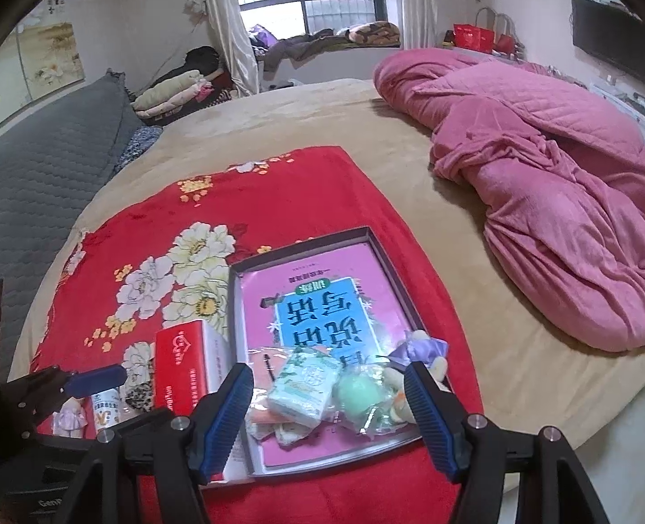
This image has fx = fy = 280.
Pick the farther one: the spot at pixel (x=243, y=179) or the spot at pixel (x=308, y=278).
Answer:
The spot at pixel (x=243, y=179) lies farther out.
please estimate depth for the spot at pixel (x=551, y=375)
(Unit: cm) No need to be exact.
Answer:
The depth is 25 cm.
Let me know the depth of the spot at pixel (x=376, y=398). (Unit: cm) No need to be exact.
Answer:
Roughly 22 cm from the viewpoint.
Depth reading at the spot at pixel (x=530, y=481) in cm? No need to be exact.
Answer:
It's roughly 4 cm from the lens.
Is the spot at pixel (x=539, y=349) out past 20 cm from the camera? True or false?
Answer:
true
